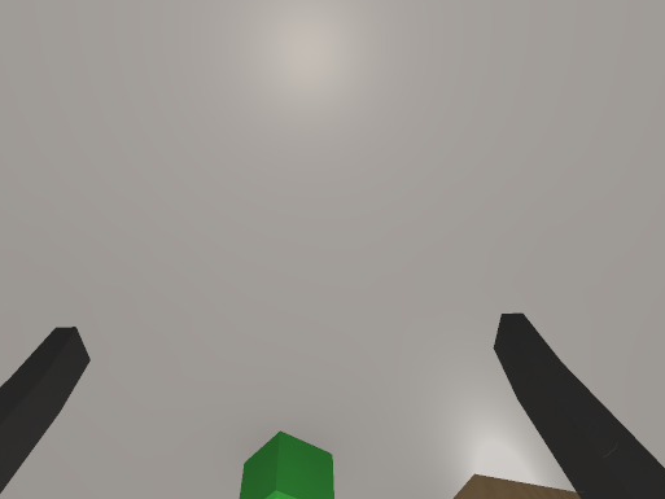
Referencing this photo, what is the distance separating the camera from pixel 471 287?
0.124 m

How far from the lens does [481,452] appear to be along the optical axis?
16.6 centimetres

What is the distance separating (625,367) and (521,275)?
0.181 ft

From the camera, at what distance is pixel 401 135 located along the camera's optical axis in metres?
0.100

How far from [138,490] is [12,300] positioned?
9.7 centimetres

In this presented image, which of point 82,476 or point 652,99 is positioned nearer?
point 652,99

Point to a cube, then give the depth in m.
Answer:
[287,489], 0.139 m

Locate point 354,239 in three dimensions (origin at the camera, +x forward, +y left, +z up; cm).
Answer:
(11.4, -0.6, 0.3)

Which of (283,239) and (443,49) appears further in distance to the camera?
(283,239)

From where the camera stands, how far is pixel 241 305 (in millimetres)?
125

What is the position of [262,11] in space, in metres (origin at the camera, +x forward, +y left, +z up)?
(0.086, 0.014, 0.046)

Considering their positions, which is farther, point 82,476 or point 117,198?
point 82,476

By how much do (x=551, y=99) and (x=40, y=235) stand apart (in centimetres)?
12.4

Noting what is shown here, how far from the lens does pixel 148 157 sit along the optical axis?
0.330ft

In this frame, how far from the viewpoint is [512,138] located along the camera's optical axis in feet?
0.334

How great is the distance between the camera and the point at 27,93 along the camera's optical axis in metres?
0.092

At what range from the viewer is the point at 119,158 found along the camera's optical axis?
10.1 cm

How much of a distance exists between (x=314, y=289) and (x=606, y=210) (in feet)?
0.250
